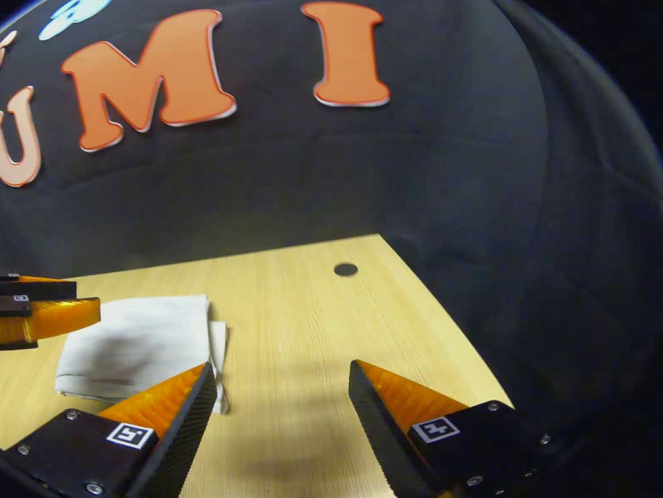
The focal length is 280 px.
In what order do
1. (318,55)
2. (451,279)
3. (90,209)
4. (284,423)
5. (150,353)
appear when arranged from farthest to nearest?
(451,279)
(90,209)
(318,55)
(150,353)
(284,423)

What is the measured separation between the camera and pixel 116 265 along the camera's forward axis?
1.917ft

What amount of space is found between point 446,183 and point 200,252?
0.686m

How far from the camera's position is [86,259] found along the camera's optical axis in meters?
0.538

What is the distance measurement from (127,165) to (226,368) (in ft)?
1.693

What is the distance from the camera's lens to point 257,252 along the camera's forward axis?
68.5cm

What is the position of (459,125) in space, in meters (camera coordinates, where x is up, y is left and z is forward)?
(0.335, -0.334, 0.548)

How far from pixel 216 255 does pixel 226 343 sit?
13.26 inches

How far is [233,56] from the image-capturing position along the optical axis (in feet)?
1.182

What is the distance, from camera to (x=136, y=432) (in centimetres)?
5.2

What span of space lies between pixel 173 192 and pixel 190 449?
23.07 inches

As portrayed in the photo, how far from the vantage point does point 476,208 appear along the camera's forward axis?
24.08 inches

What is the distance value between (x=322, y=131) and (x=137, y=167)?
0.413 meters

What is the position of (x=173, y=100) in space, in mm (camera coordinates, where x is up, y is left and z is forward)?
(337, 286, 379)

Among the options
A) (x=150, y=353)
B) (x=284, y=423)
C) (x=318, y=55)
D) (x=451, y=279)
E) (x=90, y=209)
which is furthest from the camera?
(x=451, y=279)

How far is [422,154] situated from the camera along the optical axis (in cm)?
59.9

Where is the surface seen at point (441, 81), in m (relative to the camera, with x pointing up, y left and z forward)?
(0.431, -0.283, 0.474)

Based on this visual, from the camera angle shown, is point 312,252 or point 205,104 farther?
point 312,252

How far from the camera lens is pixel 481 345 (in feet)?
2.447

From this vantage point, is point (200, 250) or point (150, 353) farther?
point (200, 250)

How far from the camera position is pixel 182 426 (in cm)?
7.1

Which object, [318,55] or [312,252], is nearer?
[318,55]

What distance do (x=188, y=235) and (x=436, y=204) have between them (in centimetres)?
66.2
